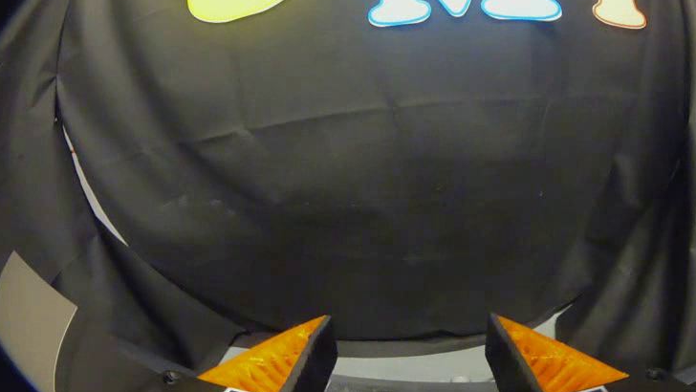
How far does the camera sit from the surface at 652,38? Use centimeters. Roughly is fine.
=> Roughly 36 cm.
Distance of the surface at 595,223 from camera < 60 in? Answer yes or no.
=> Yes
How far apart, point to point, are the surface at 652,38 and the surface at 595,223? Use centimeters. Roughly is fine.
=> My estimate is 61 cm.
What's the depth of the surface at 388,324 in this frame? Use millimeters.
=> Roughly 906 mm from the viewpoint.
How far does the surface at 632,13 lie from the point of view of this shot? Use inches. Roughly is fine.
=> Looks like 14 in.
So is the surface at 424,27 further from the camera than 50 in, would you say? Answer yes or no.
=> No
